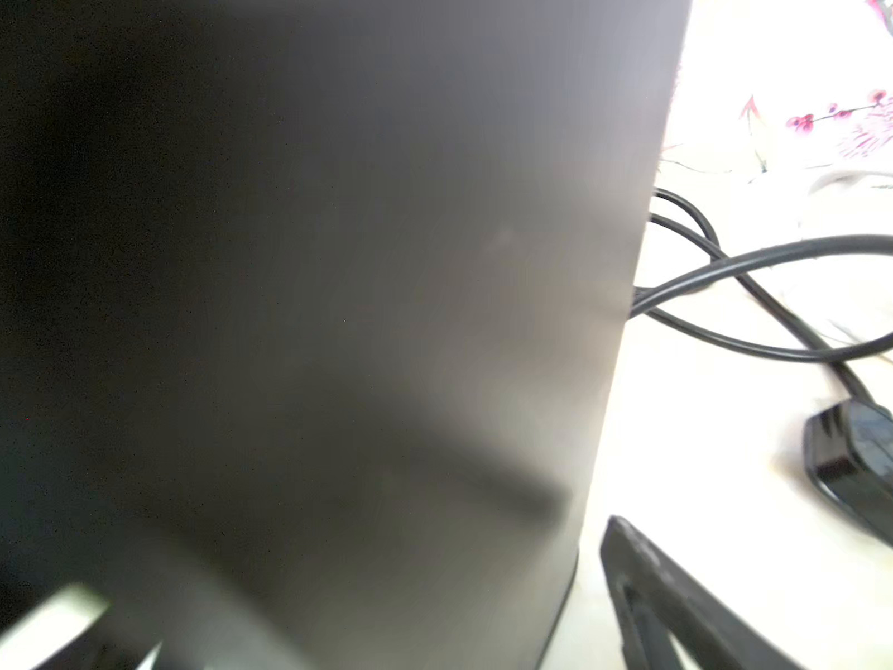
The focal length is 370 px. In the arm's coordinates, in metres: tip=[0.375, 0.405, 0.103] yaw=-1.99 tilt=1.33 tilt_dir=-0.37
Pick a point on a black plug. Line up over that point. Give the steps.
Black plug: pixel (846, 454)
Going straight down, the gripper lands at: (460, 630)
Error right in the image ≈ 0.162 m
Error up in the image ≈ 0.045 m
Image right, in the arm's axes = (cos(yaw), sin(yaw)) = (cos(-1.99), sin(-1.99)) = (-0.407, -0.913)
Image up, in the arm's axes = (-sin(yaw), cos(yaw)) = (0.913, -0.407)
Move = error right × image right + error up × image up = 0.162 × (-0.407, -0.913) + 0.045 × (0.913, -0.407) = (-0.025, -0.166) m
Goal = tip + move = (0.375, 0.405) + (-0.025, -0.166) = (0.350, 0.239) m
Distance to move = √((-0.025)² + (-0.166)²) = 0.168 m
Lined up before moving (within 0.02 m)? 0.168 ≥ 0.02, so no
